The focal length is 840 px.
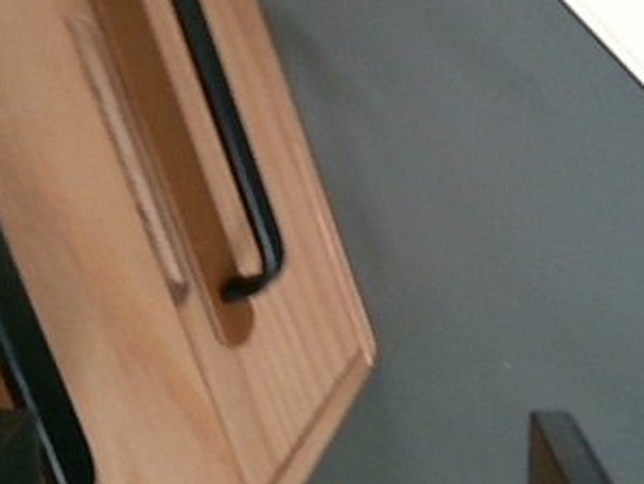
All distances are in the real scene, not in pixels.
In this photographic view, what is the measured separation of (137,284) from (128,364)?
3.0 cm

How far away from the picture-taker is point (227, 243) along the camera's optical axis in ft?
1.23

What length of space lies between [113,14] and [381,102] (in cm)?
16.7

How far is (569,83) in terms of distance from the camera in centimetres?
40.9

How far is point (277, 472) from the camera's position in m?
0.38

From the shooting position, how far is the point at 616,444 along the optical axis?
1.562 ft

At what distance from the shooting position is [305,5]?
442mm

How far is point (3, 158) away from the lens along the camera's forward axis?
0.26 metres

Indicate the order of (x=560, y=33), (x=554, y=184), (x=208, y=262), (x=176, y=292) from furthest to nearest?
(x=554, y=184)
(x=560, y=33)
(x=208, y=262)
(x=176, y=292)

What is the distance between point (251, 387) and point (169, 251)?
7.8 cm

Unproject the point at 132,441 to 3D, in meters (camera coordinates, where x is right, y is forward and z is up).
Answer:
(-0.065, 0.296, -0.068)

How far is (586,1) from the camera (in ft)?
1.27

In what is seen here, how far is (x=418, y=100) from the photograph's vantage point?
0.44 meters

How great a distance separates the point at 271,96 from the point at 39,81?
17.7cm

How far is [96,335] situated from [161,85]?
116 millimetres

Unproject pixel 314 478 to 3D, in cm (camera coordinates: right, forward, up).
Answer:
(-0.5, 56.3, -15.2)

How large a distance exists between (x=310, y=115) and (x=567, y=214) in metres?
0.15

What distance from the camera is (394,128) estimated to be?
1.480 feet

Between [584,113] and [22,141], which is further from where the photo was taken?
[584,113]

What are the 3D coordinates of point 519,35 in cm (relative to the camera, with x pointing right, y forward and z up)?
(9.9, 40.8, 10.4)

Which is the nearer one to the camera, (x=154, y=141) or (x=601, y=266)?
(x=154, y=141)

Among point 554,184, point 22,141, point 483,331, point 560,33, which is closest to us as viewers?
point 22,141

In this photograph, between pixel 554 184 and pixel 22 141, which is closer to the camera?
pixel 22 141
